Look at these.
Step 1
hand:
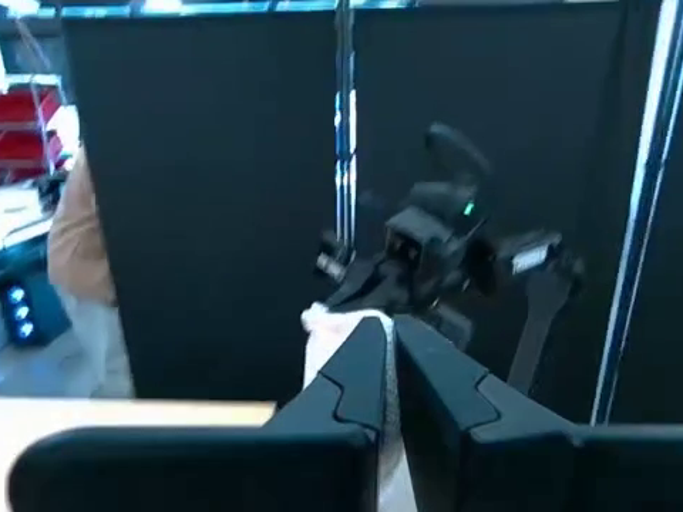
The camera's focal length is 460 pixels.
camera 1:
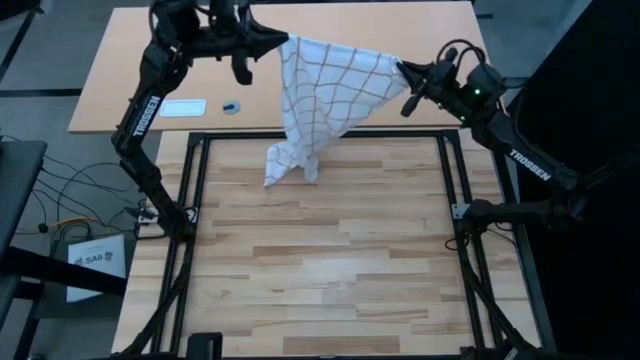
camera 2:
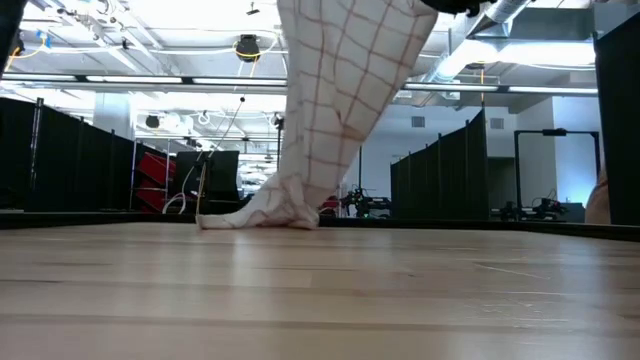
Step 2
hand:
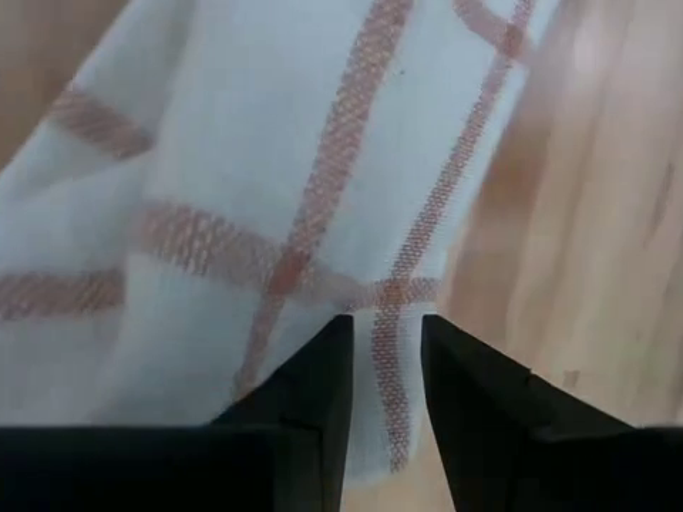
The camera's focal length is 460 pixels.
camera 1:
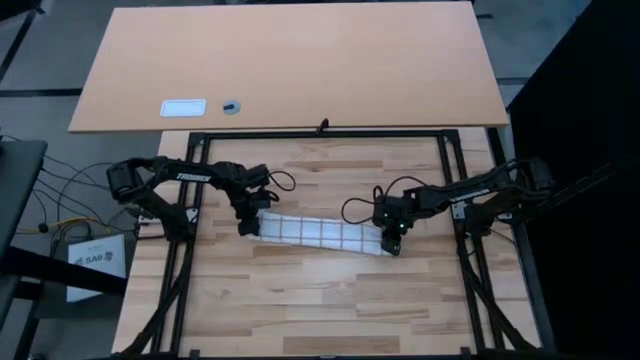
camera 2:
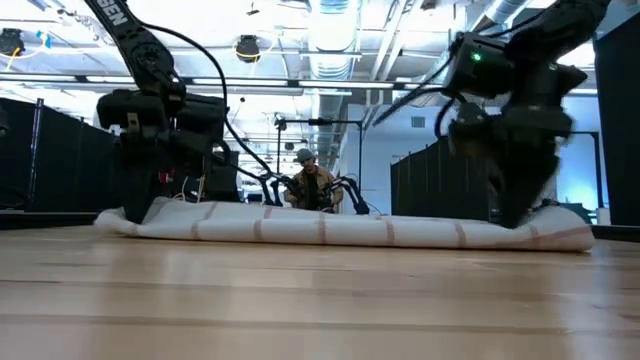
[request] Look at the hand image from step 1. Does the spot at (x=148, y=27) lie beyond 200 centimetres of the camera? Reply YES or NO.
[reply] NO
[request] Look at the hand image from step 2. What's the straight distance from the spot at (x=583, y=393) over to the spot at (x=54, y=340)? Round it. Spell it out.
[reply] twenty-two centimetres
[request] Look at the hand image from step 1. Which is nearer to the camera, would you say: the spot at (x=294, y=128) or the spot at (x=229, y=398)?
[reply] the spot at (x=294, y=128)
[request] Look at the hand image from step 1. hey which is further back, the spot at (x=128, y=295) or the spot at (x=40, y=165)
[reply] the spot at (x=40, y=165)
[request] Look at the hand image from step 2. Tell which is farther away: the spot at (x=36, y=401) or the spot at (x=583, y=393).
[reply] the spot at (x=583, y=393)
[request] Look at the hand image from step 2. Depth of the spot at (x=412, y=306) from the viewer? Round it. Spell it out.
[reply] fourteen centimetres
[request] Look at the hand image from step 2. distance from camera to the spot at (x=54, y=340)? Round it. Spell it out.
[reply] nine centimetres
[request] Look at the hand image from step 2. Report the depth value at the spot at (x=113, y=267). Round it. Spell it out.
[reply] nine centimetres
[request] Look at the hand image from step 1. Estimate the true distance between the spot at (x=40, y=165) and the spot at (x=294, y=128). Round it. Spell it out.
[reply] three hundred forty centimetres
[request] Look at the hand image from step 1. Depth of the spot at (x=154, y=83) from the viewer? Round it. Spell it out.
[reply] one hundred twenty-nine centimetres
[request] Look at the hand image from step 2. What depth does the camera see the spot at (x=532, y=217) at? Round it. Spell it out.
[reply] seventeen centimetres
